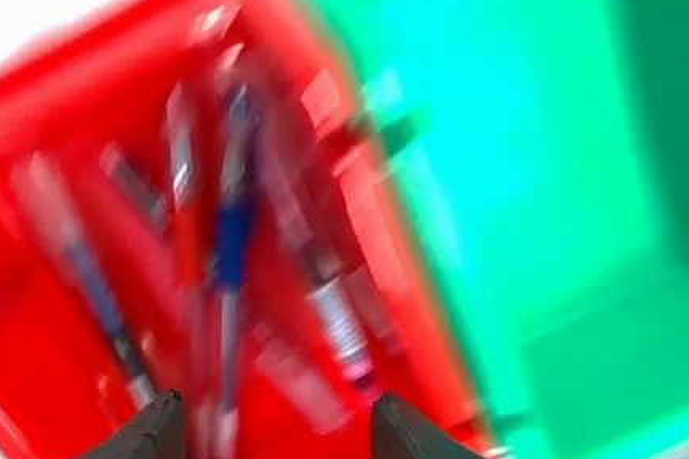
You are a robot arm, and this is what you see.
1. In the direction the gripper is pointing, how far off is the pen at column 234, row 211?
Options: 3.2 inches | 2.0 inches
3.2 inches
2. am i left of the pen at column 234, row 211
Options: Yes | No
No
